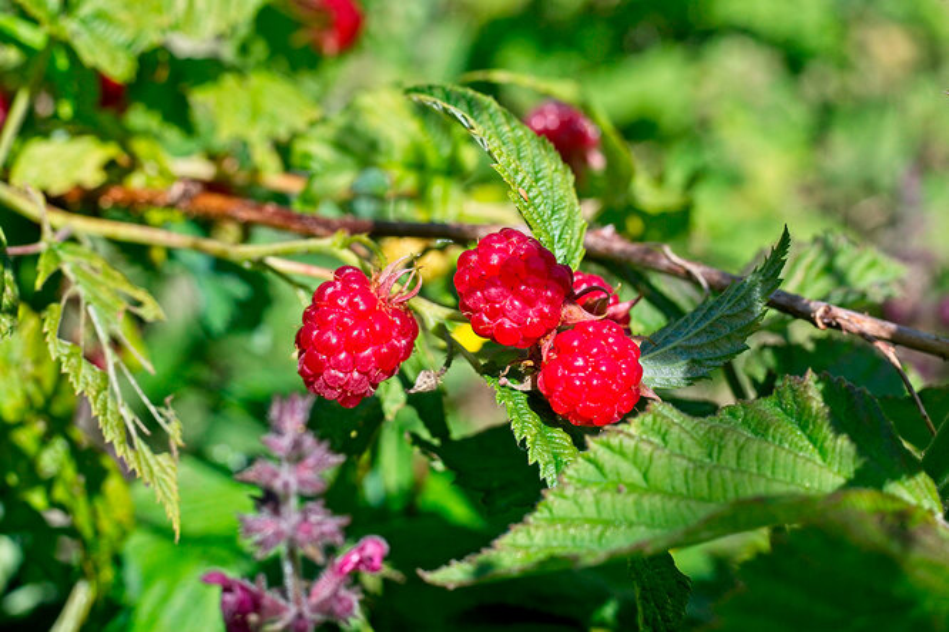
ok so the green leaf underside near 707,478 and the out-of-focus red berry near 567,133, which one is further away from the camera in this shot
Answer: The out-of-focus red berry is further.
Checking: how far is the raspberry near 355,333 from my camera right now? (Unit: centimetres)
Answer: The camera is 17.6 centimetres from the raspberry near 355,333.
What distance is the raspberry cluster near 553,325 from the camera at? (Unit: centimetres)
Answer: About 17.8 centimetres.
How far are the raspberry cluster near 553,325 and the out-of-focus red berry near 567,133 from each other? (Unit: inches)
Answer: approx 5.0 inches
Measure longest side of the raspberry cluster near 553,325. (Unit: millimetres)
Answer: I make the raspberry cluster near 553,325 about 29 millimetres.
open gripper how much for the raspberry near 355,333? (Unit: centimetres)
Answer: 1.4 centimetres, roughly.
